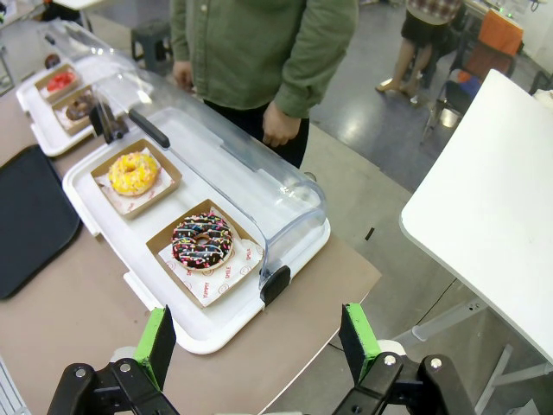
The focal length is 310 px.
Between the spot at pixel (542, 198) and the spot at pixel (233, 130), what's closest to the camera? spot at pixel (233, 130)
How far from the camera would you say the spot at pixel (228, 293) is? Answer in m. Digits only. 0.453
How do the spot at pixel (481, 165) and the spot at pixel (35, 386) compare, which is closer to the camera? spot at pixel (35, 386)
Determine whether the spot at pixel (37, 77) is positioned at a distance of less than 0.5 m from the camera. (yes/no) No
For this image, determine the depth of the spot at pixel (34, 351). Answer in m. Digits only. 0.362
